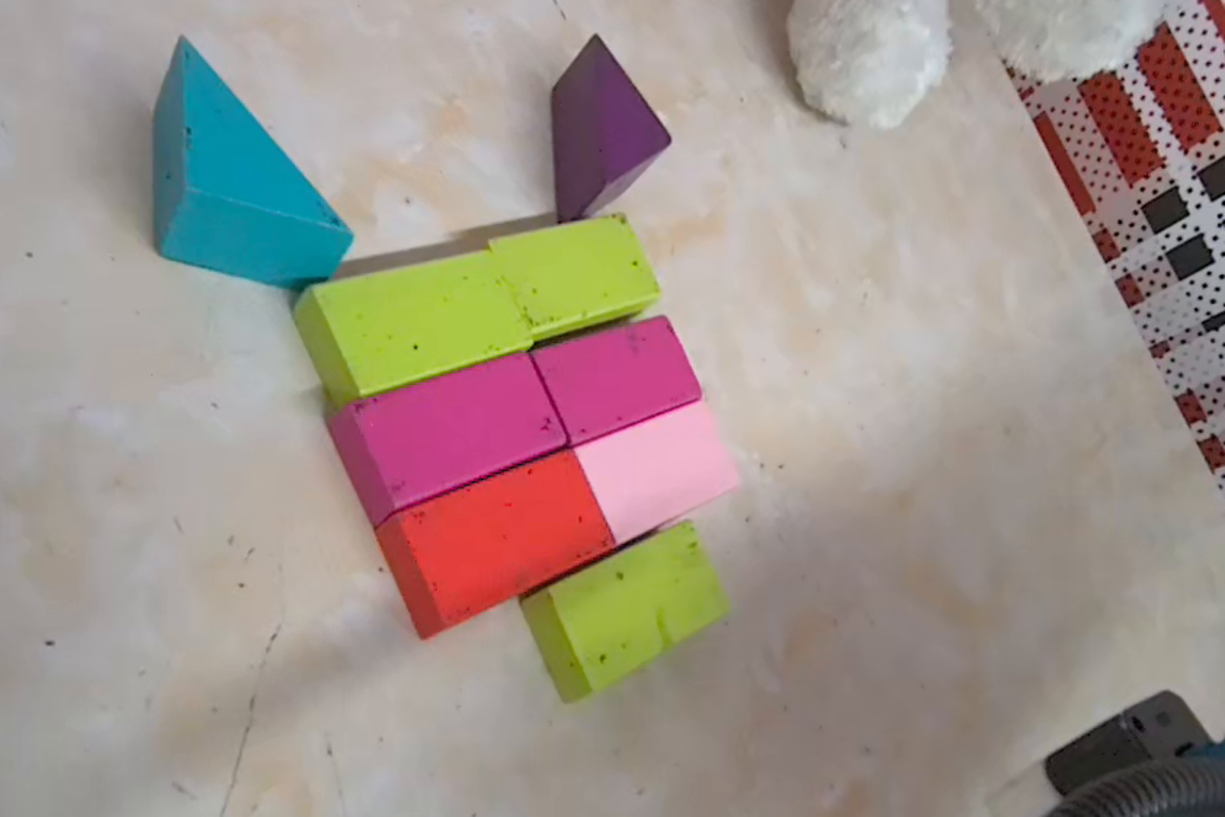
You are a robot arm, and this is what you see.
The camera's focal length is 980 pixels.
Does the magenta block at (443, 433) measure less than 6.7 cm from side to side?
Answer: Yes
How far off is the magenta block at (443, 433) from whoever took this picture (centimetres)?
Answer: Estimated at 25.8 cm.
